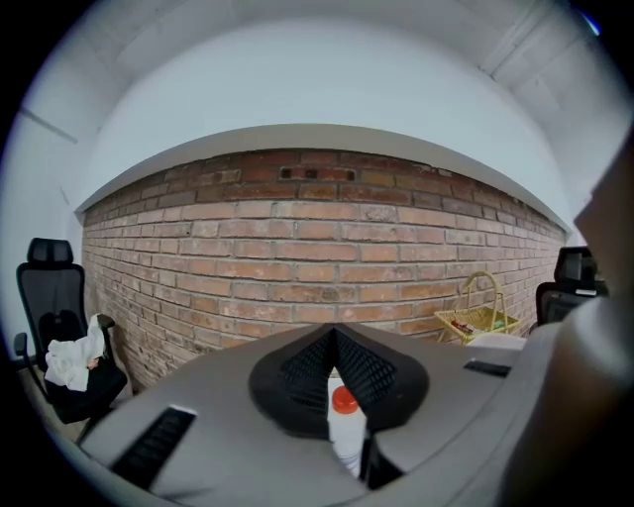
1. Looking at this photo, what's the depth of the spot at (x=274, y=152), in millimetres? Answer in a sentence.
The z-distance from the camera to the spot at (x=274, y=152) is 408 millimetres.
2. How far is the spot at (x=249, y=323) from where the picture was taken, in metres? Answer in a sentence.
From the lens, the spot at (x=249, y=323) is about 0.381 metres away.
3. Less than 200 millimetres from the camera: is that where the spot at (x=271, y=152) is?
Nope
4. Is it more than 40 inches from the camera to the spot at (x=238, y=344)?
Nope
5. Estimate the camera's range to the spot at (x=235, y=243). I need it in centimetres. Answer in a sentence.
Looking through the camera, the spot at (x=235, y=243) is about 39.3 centimetres away.
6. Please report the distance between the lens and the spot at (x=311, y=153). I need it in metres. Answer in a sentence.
Along the camera's viewing axis, the spot at (x=311, y=153) is 0.410 metres out.
